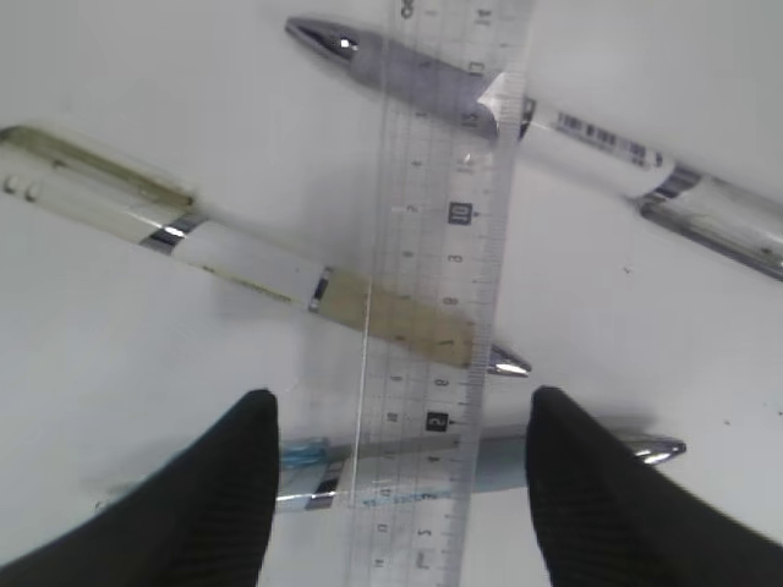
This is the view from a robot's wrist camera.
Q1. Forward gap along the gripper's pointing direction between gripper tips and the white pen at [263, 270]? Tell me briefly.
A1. 2.3 centimeters.

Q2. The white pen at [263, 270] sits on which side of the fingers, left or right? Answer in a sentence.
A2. I'm going with left.

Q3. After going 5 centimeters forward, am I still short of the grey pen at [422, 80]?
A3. no

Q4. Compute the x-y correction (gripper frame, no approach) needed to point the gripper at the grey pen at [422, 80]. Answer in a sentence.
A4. In the gripper's own frame, pointing the fingers straight at the grey pen at [422, 80] calls for a shift of 0.4 centimeters to the right and 6.5 centimeters up.

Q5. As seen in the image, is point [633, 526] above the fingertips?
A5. No.

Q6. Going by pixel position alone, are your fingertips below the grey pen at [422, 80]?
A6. Yes.

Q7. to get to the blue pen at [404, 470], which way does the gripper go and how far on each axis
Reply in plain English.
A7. Approximately 0.1 centimeters to the right, 2.4 centimeters down and 1.8 centimeters forward.

